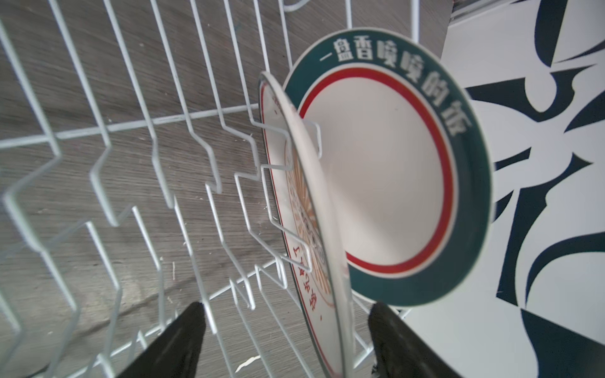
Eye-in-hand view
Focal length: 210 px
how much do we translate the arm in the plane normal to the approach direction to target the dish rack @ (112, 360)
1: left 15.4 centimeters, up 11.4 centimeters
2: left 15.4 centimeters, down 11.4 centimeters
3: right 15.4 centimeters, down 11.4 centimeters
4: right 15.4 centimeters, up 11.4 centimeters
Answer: 2
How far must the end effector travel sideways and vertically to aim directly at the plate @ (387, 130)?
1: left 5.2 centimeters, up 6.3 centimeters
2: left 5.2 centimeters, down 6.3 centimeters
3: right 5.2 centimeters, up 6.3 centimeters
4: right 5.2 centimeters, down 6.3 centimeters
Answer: 3
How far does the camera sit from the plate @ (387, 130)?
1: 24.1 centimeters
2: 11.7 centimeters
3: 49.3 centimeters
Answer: 2
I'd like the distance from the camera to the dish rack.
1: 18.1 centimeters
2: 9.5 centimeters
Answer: 1
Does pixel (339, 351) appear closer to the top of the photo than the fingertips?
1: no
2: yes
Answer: 1
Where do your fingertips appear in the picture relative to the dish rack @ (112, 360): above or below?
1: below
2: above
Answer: 2
